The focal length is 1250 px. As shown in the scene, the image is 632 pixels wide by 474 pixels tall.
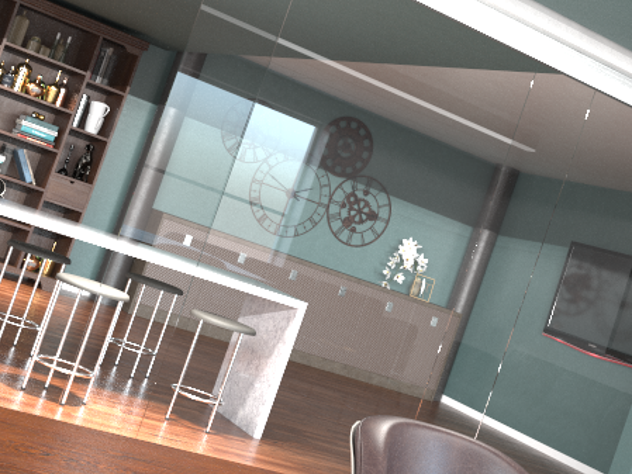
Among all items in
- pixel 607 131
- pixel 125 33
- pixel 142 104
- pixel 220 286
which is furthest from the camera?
pixel 142 104

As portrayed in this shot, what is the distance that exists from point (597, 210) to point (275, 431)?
1494mm

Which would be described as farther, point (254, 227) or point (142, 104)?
point (142, 104)

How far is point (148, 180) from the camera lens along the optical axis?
3903 mm

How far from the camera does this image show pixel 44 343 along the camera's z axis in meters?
6.78

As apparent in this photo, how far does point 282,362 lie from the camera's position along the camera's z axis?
419 cm

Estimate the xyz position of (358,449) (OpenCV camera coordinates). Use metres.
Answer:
(0.07, 0.33, 1.97)

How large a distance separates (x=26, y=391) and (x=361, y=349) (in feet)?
5.64

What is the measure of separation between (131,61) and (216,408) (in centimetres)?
574

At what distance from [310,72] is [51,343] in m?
3.32

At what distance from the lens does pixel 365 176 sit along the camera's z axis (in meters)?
4.22

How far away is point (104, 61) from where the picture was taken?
30.6ft

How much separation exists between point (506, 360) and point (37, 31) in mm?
5902

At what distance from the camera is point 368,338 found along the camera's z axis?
4.33 m

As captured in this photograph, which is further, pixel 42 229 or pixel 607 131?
pixel 42 229

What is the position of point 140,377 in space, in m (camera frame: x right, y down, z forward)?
(-0.55, 0.44, 3.99)

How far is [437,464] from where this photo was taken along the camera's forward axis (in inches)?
84.0

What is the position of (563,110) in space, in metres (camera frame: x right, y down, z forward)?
(0.91, -0.47, 4.54)

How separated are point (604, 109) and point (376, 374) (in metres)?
1.32

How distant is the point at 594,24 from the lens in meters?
4.30

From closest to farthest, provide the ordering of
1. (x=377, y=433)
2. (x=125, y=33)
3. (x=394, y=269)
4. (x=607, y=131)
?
(x=377, y=433), (x=394, y=269), (x=607, y=131), (x=125, y=33)

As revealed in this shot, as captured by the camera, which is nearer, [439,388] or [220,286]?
[220,286]

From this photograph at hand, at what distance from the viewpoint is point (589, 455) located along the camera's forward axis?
484 centimetres
